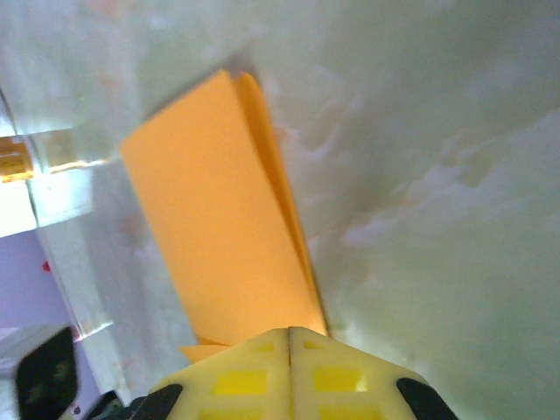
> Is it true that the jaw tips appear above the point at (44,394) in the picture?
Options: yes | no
yes
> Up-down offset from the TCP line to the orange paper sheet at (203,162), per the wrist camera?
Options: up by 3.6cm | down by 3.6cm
up by 3.6cm
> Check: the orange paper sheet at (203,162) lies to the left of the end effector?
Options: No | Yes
Yes
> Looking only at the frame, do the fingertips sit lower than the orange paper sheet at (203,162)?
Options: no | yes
yes
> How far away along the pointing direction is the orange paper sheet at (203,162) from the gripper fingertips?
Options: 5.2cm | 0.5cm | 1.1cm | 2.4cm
5.2cm
